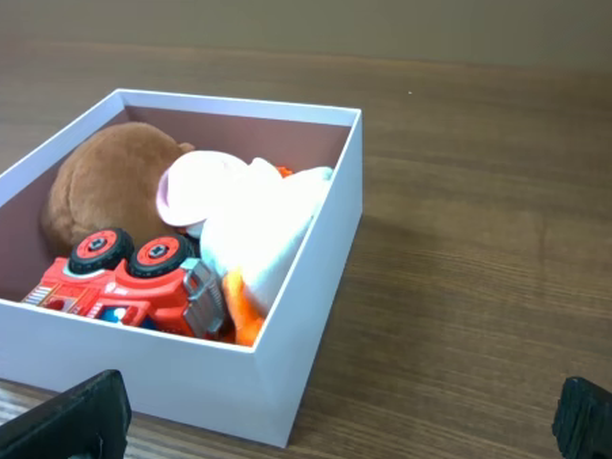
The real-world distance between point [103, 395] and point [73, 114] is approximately 52.0 centimetres.
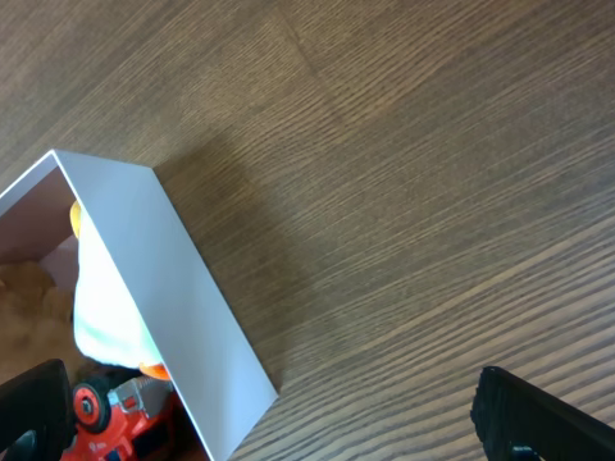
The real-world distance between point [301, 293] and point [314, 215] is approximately 5.3 centimetres.
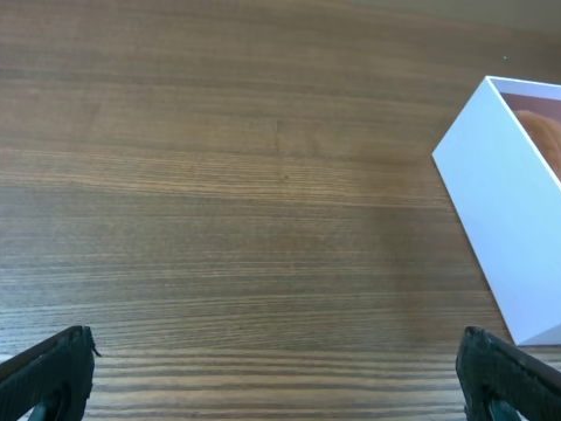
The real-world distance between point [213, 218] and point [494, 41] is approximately 54.0 centimetres.
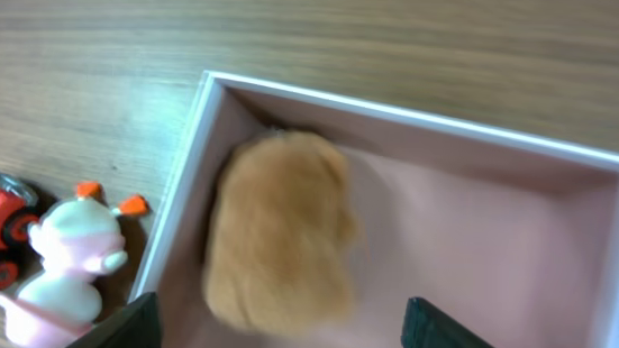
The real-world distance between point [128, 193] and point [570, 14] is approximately 33.7 centimetres.
